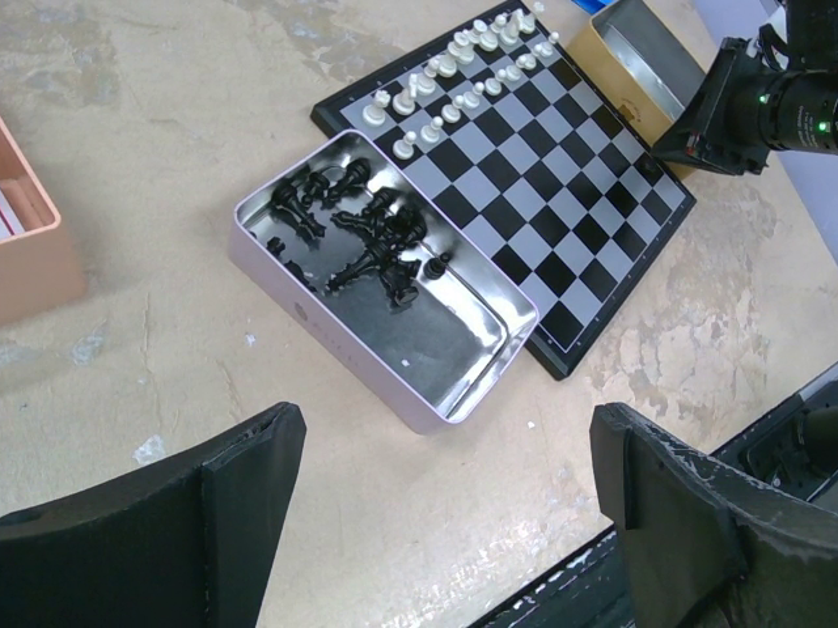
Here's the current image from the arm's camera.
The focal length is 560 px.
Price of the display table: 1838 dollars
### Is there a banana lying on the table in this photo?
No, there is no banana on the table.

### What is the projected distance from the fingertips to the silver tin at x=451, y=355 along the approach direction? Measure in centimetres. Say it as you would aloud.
Eighteen centimetres.

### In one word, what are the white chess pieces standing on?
Chessboard

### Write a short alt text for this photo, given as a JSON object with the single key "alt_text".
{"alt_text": "A robot's view of a worn tabletop with a chessboard, white pieces lined up along one side and black pieces loose in a metal tin."}

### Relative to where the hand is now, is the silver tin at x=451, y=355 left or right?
Left.

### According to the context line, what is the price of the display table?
The display table's price is 1838 dollars.

